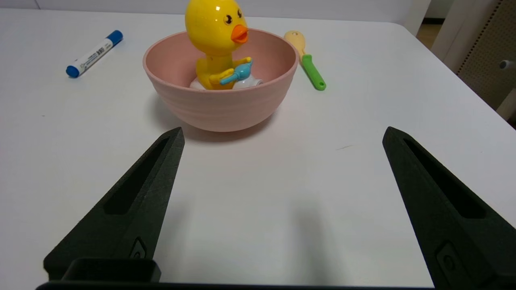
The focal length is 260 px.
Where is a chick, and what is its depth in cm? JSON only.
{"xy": [215, 23], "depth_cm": 22.4}
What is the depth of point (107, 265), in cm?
5.7
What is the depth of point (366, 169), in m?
0.255
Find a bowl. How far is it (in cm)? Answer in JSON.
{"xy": [226, 110], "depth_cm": 22.5}
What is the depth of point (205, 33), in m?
0.229
